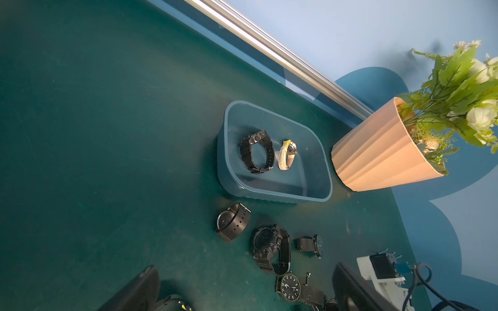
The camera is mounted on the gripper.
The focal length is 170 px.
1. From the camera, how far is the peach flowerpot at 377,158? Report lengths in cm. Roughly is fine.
That's 40 centimeters.
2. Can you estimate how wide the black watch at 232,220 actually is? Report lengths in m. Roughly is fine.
0.05 meters or so.
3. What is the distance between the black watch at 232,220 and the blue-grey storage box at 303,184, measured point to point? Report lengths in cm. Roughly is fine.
approx 22 centimeters
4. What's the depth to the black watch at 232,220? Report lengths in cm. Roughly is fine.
24 centimeters from the camera.
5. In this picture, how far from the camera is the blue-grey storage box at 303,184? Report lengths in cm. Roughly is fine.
Roughly 39 centimeters from the viewpoint.
